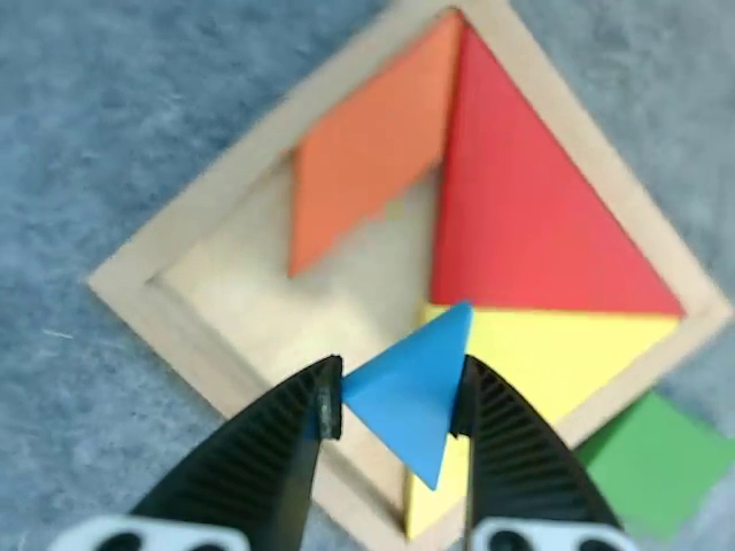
Looking through the camera, the small triangle at pixel (408,406) is about 0.112 m away.
Measured from the camera, the parallelogram at pixel (362,150) is 0.126 m away.
The z-distance from the camera to the square wooden tray at pixel (242,293) is 0.138 m.
distance from the spot at (86,74) to the large triangle at pixel (517,219) is roughly 0.112 m
From the lens, the large triangle at pixel (517,219) is about 0.131 m away.
Looking through the camera, the spot at (666,514) is about 0.149 m away.
